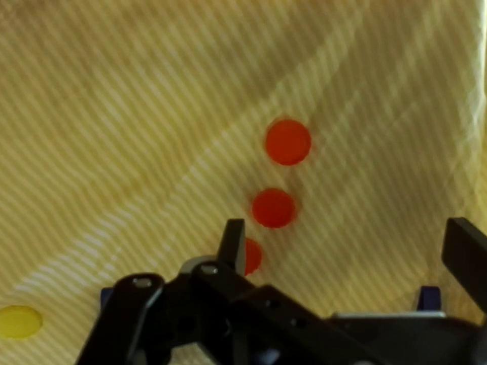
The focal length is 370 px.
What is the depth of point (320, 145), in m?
0.258
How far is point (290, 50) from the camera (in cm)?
23.9
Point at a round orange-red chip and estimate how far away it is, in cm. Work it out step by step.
Pixel: (287, 143)
Opposite edges: (265, 142), (311, 142)
Span in the image = 311 − 265 = 46 px
Real span ≈ 3.1 cm
Distance from the camera = focal length × real span ÷ span in the image = 370 × 3.1 ÷ 46 = 24.9 cm
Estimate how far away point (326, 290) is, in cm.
29.2
